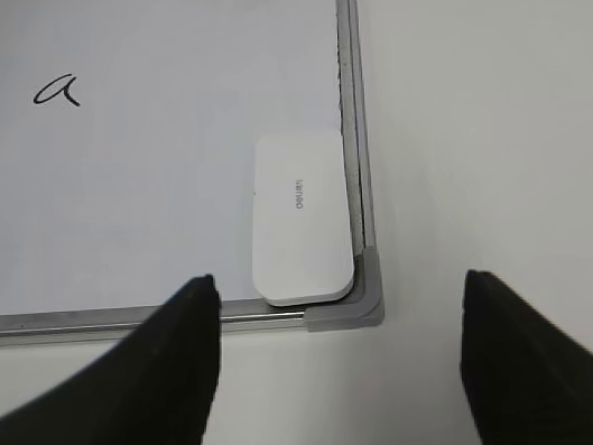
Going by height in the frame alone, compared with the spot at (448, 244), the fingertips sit lower.
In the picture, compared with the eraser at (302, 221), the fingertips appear lower.
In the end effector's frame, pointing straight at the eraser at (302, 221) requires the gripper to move down.
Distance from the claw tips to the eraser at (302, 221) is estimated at 22.8 cm.
